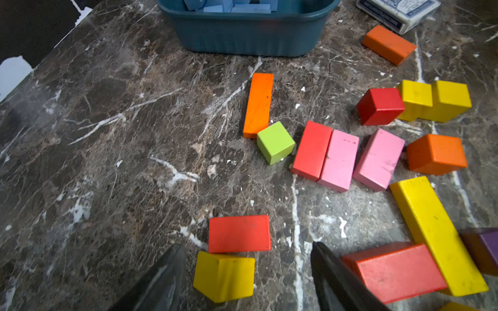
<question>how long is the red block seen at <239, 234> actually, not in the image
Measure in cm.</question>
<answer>5.9cm</answer>
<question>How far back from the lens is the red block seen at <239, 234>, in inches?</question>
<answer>6.6in</answer>
